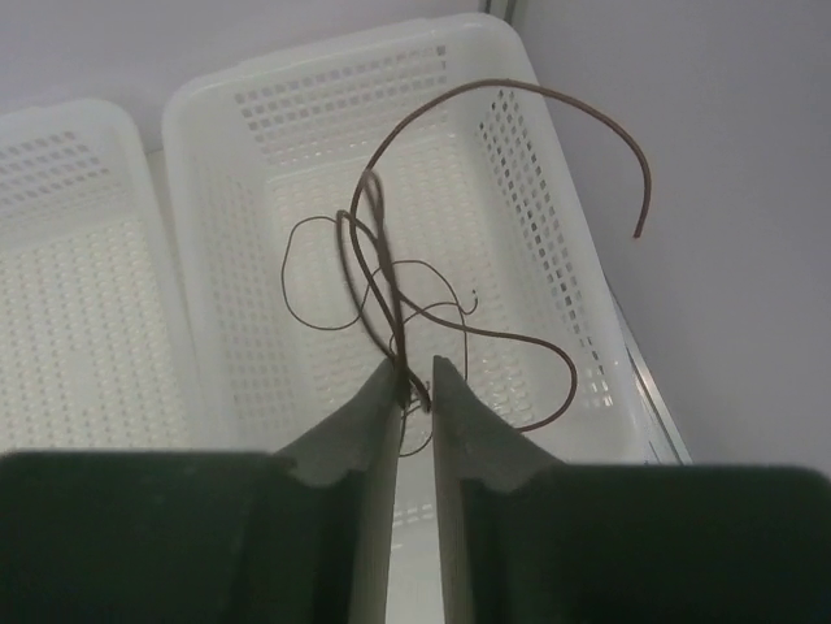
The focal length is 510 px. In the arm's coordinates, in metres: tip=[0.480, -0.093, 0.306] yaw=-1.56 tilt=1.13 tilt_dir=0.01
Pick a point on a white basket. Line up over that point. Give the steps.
White basket: pixel (273, 137)
Spot straight below the gripper: (428, 418)
Offset right in the picture ≈ -0.132 m
Offset up in the picture ≈ 0.236 m
Picture right, in the arm's axes = (cos(yaw), sin(yaw)) = (cos(-1.56), sin(-1.56)) = (0.011, -1.000)
Picture up, in the arm's axes = (-sin(yaw), cos(yaw)) = (1.000, 0.011)
Move = offset right × picture right + offset up × picture up = -0.132 × (0.011, -1.000) + 0.236 × (1.000, 0.011) = (0.235, 0.135) m
Goal = tip + move = (0.480, -0.093) + (0.235, 0.135) = (0.715, 0.042) m
Length of the move = √(0.235² + 0.135²) = 0.271 m
Lined up before moving (within 0.02 m)? 0.271 ≥ 0.02, so no
